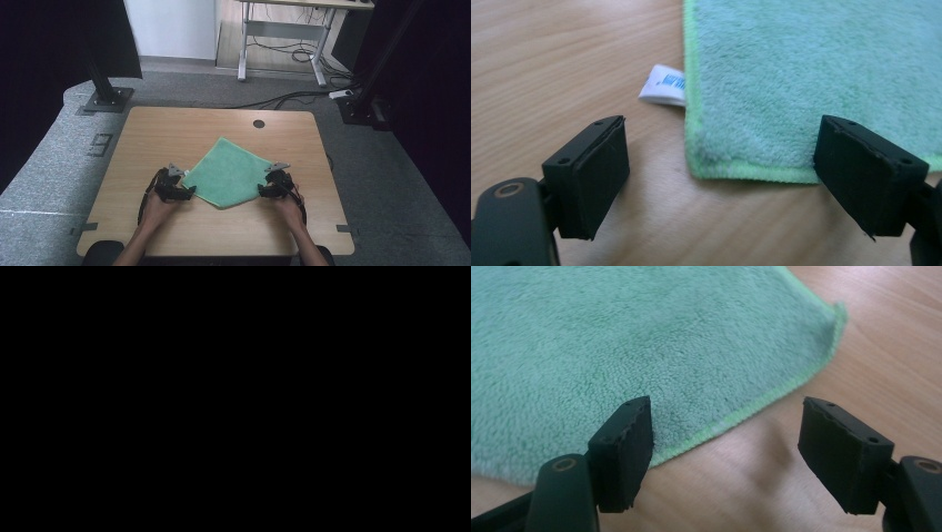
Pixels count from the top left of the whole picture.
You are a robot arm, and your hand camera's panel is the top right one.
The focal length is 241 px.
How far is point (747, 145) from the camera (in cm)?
9.4
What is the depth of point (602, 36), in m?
0.131
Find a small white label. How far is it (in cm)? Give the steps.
Location: (663, 84)
Endpoints: (661, 103), (665, 65)
Size in the image = sqrt((665 - 661)^2 + (103 - 65)^2) = 38 px
Actual size ≈ 1.9 cm
Distance from the camera = focal length * actual size / size in the image = 241 * 1.9 / 38 = 12.0 cm
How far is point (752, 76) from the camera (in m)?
0.108
